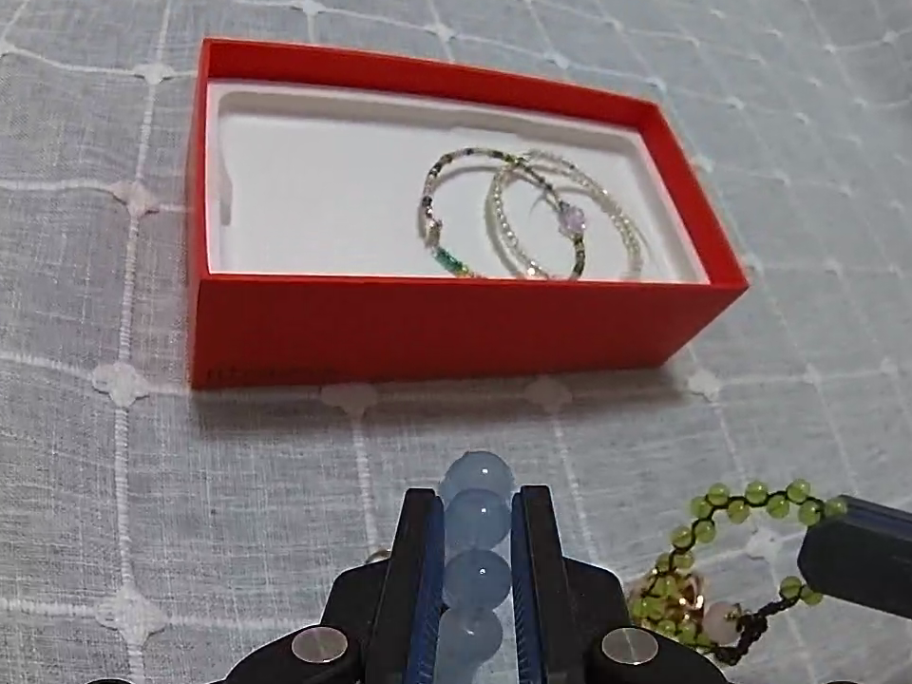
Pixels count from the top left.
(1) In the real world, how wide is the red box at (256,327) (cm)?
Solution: 10.9 cm
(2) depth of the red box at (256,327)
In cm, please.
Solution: 17.8 cm
